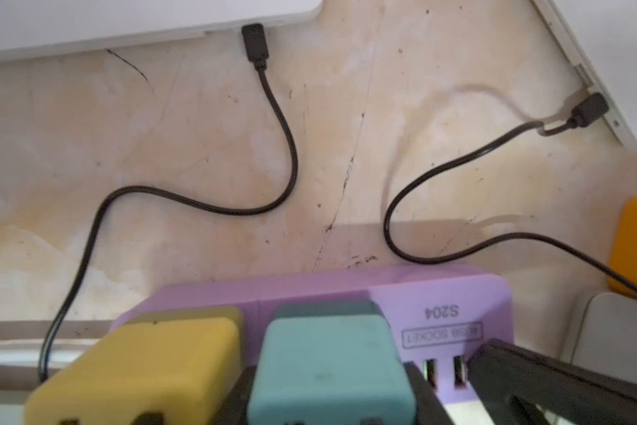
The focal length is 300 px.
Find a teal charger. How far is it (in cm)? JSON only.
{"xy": [328, 355], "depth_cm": 9.0}
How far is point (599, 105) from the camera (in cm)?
14.6
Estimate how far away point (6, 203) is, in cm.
13.5
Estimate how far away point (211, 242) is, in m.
0.143
